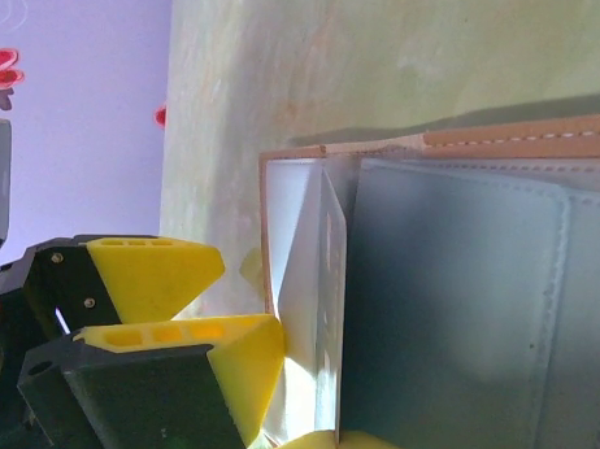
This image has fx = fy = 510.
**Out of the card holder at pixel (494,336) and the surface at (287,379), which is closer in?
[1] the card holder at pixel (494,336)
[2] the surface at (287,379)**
1

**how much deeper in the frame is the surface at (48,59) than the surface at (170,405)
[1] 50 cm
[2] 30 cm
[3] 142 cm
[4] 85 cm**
1

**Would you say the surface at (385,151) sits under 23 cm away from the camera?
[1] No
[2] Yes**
2

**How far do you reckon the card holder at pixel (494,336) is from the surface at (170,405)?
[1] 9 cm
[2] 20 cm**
1

